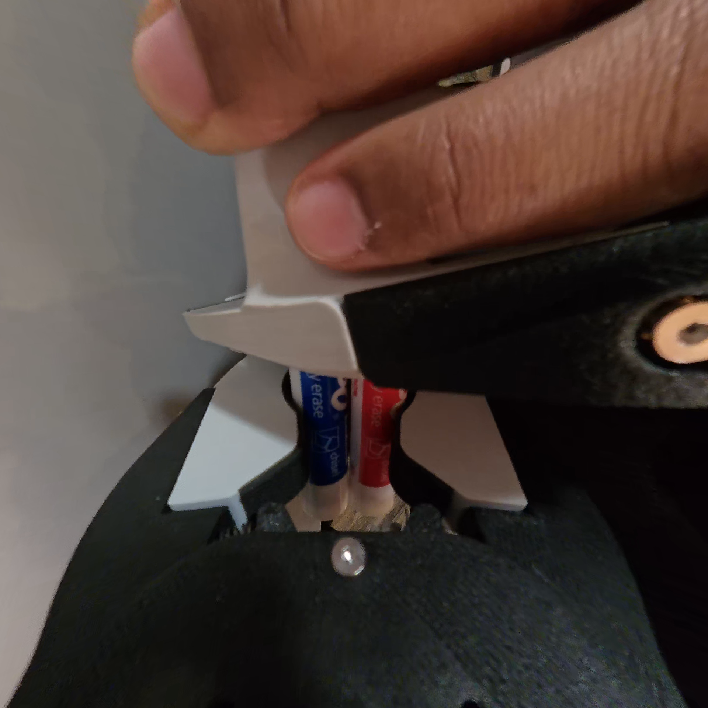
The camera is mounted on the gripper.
Q1. Who is nearer to the camera, the spot at pixel <479, 449> or the spot at pixel <359, 474>?
A1. The nearer one is the spot at pixel <479, 449>.

Q2. Is the spot at pixel <299, 500> nearer the camera than the spot at pixel <261, 371>, or is it the reverse?
A2. That would be the spot at pixel <261, 371>.

Q3. How much distance separates the camera from the spot at pixel <229, 289>? In cm, please.
A3. Around 13.2 cm.

Q4. 6 cm — is the spot at pixel <92, 342> closer than that to the camera?
A4. no

